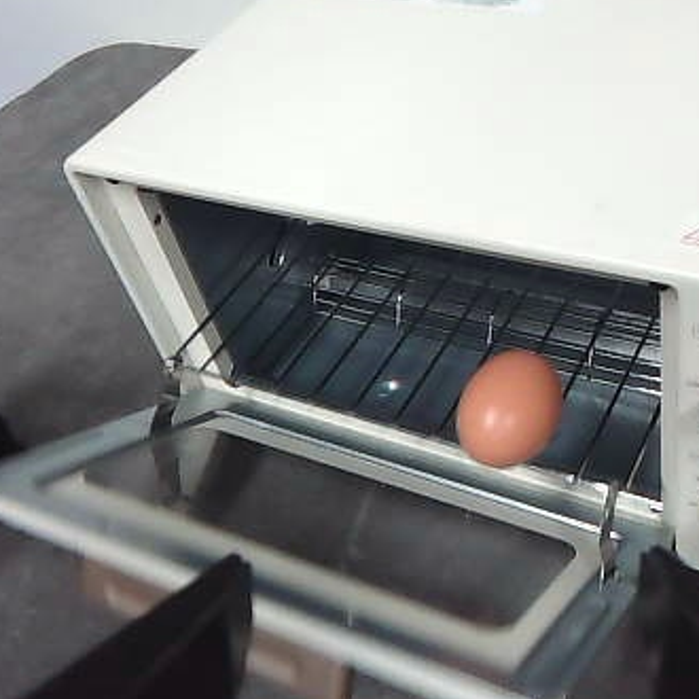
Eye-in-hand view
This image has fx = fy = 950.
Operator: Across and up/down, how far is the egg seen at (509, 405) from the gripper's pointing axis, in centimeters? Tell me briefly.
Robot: You'd move 2.9cm right and 10.4cm down.
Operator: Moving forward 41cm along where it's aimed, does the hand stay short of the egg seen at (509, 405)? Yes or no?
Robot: No
